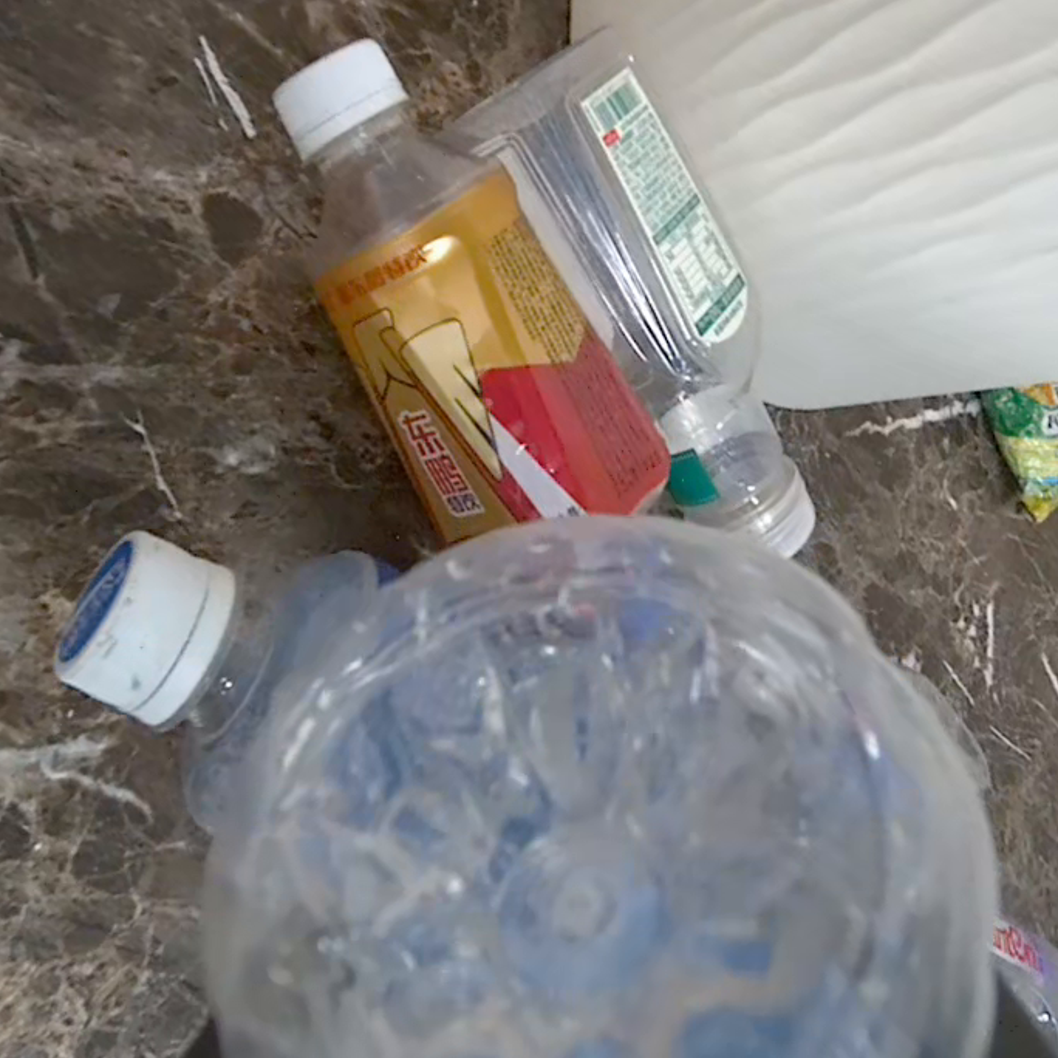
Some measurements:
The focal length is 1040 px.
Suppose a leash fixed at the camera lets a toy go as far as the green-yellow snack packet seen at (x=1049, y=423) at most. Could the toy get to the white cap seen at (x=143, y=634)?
yes
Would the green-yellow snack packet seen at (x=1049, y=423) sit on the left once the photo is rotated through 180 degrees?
yes
